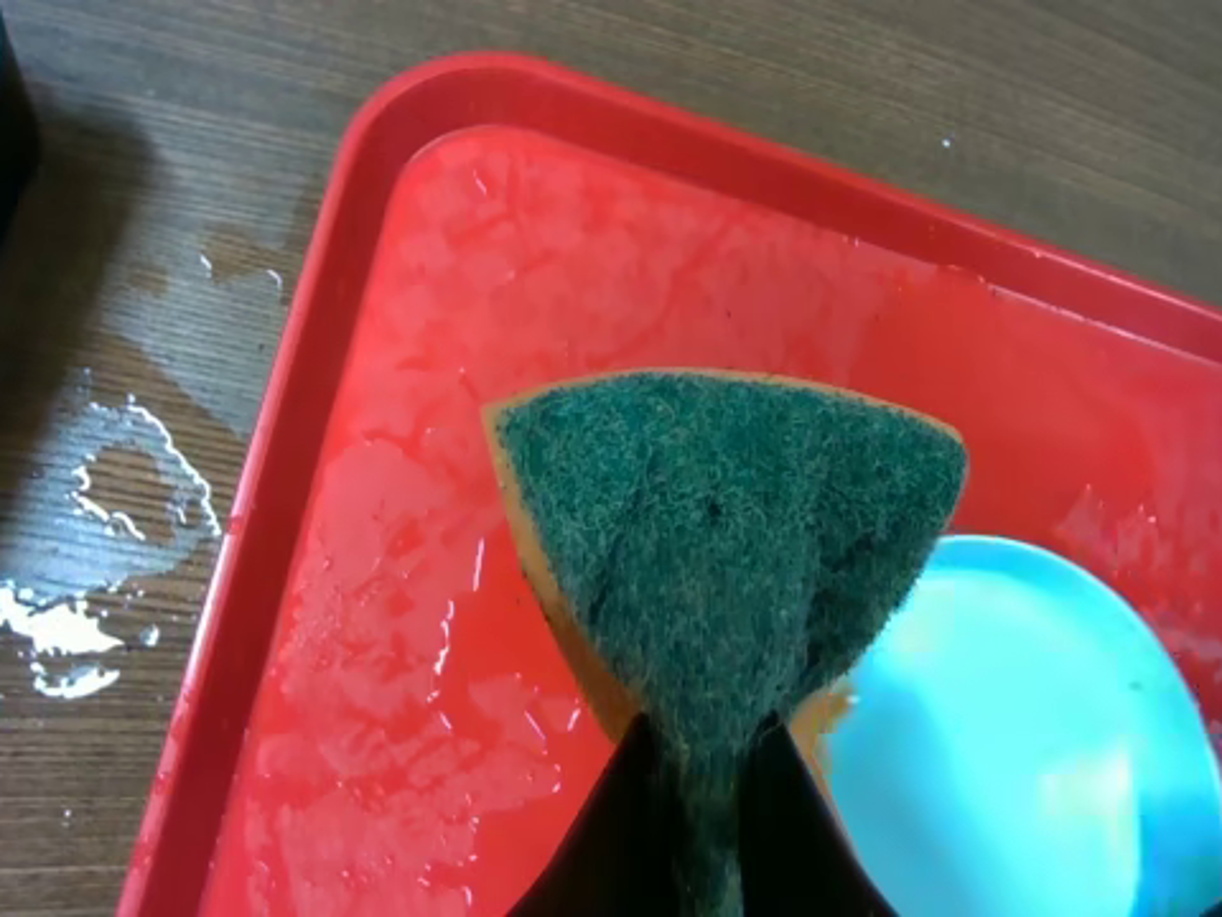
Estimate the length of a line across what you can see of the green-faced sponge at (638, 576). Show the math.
True span ≈ 4.3 cm
Edge pixels: (508, 507), (832, 679)
Span in the image = √((832 - 508)² + (679 - 507)²) = 367 px
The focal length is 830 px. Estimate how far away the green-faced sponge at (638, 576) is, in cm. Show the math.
Distance = focal length × true span / span in the image = 830 × 4.3 / 367 = 9.7 cm
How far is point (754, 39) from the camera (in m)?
0.289
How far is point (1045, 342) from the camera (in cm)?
30.5
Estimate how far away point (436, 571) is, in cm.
21.6
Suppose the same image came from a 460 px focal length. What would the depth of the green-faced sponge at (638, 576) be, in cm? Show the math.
Distance = focal length × true span / span in the image = 460 × 4.3 / 367 = 5.4 cm
